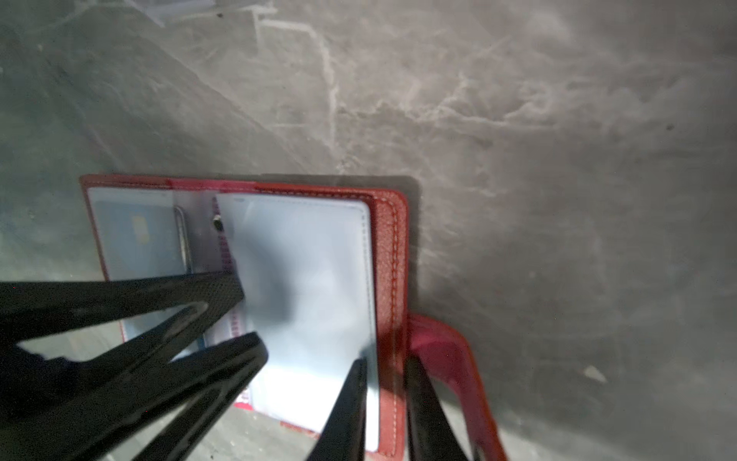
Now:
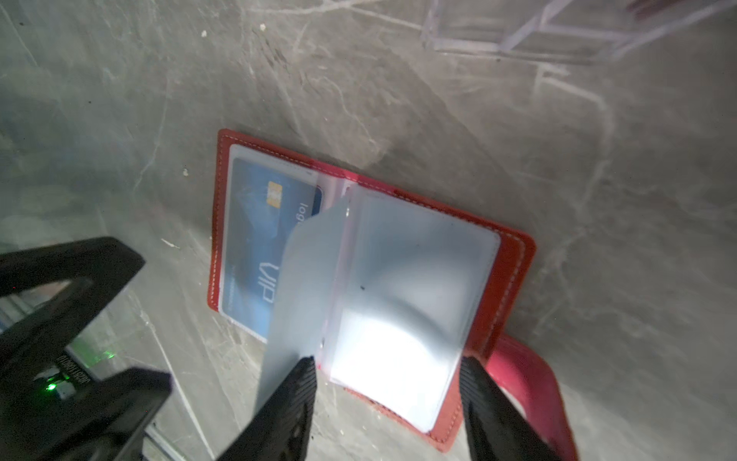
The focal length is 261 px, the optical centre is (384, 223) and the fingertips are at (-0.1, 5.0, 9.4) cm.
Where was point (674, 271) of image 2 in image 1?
[424, 183]
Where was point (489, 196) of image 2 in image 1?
[259, 157]
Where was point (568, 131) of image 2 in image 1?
[296, 69]
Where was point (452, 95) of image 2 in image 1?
[199, 64]
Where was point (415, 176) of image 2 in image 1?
[199, 156]
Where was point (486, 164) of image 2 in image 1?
[247, 125]
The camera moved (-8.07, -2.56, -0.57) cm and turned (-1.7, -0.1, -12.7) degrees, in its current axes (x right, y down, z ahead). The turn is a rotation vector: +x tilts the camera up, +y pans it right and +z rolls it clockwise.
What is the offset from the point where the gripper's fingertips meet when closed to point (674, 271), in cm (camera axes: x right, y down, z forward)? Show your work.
Same point in image 1: (424, 183)
Lens distortion: small
Without the rotation = (424, 183) rotated by (1.7, 0.1, 12.7) degrees = (433, 185)
Parallax in x = 433 − 674 = -241 px
Pixels from centre = 433 − 384 = 49 px
Depth = (focal length × move right − pixels from centre × move ahead) / parallax = (261 × (-8.07) − 49 × (-0.57)) / (-241) = (-2106.27 − (-27.93)) / (-241) = -2078.34 / (-241) = 8.6 cm
Right of the camera = (x − centre x) × depth / focal length = (674 − 384) × 8.6 / 261 = 9.6 cm
Down from the camera = (y − centre y) × depth / focal length = (271 − 223) × 8.6 / 261 = 1.6 cm
Offset = (right, down, depth) − fingertips = (9.6, 1.6, 8.6) − (-0.1, 5.0, 9.4) = (9.7, -3.4, -0.8) cm
Between the fingers? no
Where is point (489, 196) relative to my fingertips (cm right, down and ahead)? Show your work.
Same point in image 1: (259, 157)
Lens distortion: small
Without the rotation = (259, 157) rotated by (1.7, 0.1, 12.7) degrees = (277, 123)
Parallax in x = 277 − 489 = -212 px
Pixels from centre = 277 − 384 = -107 px
Depth = (focal length × move right − pixels from centre × move ahead) / parallax = (261 × (-8.07) − (-107) × (-0.57)) / (-212) = (-2106.27 − 60.99) / (-212) = -2167.26 / (-212) = 10.2 cm
Right of the camera = (x − centre x) × depth / focal length = (489 − 384) × 10.2 / 261 = 4.1 cm
Down from the camera = (y − centre y) × depth / focal length = (196 − 223) × 10.2 / 261 = -1.1 cm
Offset = (right, down, depth) − fingertips = (4.1, -1.1, 10.2) − (-0.1, 5.0, 9.4) = (4.2, -6.1, 0.8) cm
Between the fingers? no
